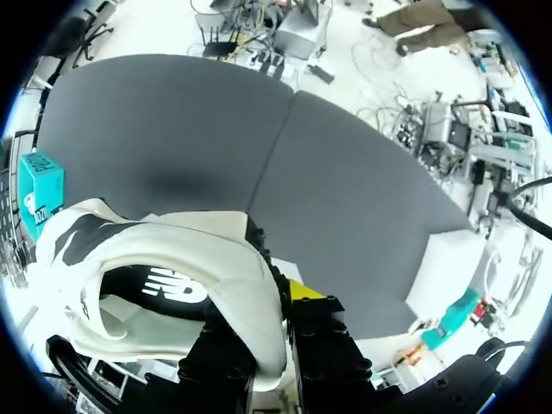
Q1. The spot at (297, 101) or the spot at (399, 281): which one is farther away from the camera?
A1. The spot at (399, 281).

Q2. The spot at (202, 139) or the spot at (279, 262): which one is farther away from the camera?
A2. The spot at (279, 262).

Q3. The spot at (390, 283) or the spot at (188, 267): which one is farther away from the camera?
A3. The spot at (390, 283).

